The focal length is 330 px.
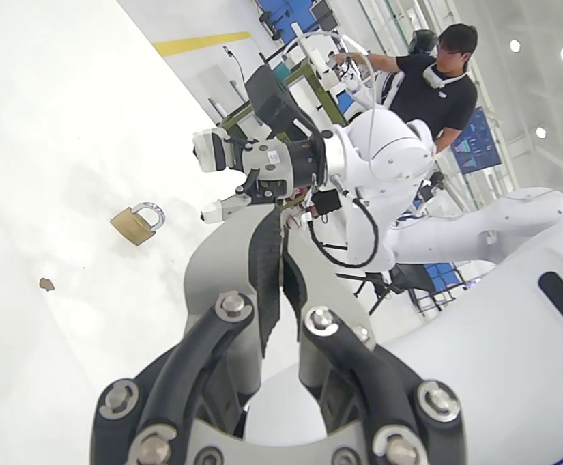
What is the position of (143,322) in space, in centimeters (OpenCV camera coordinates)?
(-15.7, 10.3, 37.1)

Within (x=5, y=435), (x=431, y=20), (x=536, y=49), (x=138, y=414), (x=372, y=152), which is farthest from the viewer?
(x=431, y=20)

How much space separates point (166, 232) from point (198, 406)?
0.431 m

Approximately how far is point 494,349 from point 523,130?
6.261 metres

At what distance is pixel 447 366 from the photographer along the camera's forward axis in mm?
376

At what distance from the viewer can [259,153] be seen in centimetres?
37.7

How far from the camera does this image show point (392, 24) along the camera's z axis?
5.178 m

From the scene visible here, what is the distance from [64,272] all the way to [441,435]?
355 millimetres

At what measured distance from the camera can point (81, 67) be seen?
46.9 centimetres

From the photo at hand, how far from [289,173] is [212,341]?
298mm

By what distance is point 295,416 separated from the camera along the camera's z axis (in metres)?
0.446

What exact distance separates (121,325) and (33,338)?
3.46 inches

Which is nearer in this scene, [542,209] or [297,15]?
[542,209]

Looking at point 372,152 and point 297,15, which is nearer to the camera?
point 372,152

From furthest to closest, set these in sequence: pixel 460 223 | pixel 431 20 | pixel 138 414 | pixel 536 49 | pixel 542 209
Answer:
1. pixel 431 20
2. pixel 536 49
3. pixel 460 223
4. pixel 542 209
5. pixel 138 414

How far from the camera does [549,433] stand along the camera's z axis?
283mm

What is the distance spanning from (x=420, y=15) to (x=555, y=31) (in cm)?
194.2

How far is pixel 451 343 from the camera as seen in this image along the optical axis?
0.393 m

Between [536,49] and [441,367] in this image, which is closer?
[441,367]

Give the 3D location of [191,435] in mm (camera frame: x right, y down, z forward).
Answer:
(-17, 39, 62)

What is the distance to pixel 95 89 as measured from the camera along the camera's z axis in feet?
1.556

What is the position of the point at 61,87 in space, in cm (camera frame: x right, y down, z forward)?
(-28.9, -19.1, 41.9)

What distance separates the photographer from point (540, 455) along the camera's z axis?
0.954 feet
